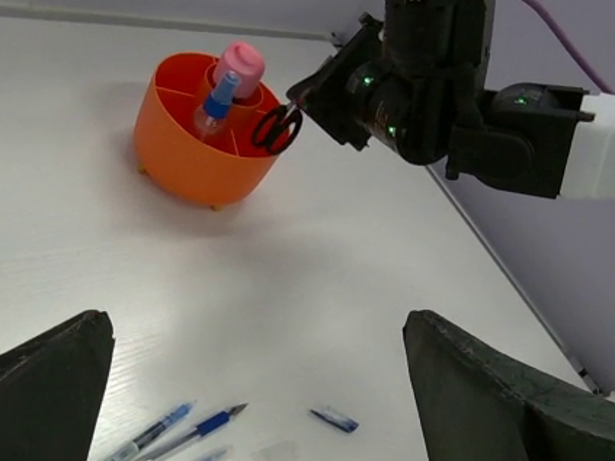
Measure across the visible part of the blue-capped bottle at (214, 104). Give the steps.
Actual size ≈ 6.3 cm
Opposite edges: (203, 140), (224, 75)
Size in the image = √((224 - 203)² + (140 - 75)²) = 68 px
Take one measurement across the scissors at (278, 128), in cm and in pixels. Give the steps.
Actual size ≈ 3.7 cm
Opposite edges: (265, 115), (292, 142)
Size in the image = √((292 - 265)² + (142 - 115)²) = 38 px
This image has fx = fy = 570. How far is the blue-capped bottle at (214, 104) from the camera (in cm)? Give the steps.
Depth = focal length · actual size / size in the image = 570 · 6.3 / 68 = 52.8 cm
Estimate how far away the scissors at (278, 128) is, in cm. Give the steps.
Depth = focal length · actual size / size in the image = 570 · 3.7 / 38 = 55.5 cm
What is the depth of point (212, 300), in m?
0.543
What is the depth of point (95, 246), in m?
0.514
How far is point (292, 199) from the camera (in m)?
0.683
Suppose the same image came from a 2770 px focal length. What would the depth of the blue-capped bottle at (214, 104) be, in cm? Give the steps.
Depth = focal length · actual size / size in the image = 2770 · 6.3 / 68 = 256.6 cm
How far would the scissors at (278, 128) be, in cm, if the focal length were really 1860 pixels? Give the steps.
Depth = focal length · actual size / size in the image = 1860 · 3.7 / 38 = 181.1 cm
